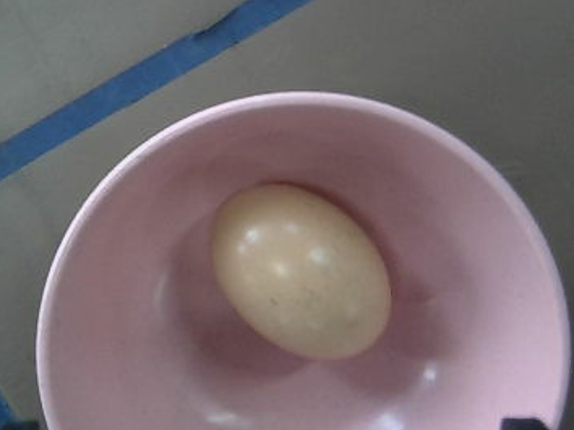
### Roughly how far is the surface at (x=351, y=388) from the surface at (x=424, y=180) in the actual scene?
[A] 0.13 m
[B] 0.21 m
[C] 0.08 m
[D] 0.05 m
C

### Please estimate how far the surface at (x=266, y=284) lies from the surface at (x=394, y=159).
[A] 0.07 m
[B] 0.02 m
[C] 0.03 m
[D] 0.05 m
D

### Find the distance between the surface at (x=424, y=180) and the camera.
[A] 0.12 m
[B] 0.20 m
B

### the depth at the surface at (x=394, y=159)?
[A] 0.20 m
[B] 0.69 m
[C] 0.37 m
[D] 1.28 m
A

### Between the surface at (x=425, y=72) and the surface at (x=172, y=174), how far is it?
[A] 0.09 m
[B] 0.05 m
A

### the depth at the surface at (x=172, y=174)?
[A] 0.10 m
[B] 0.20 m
B

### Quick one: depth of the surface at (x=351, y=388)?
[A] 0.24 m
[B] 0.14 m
A

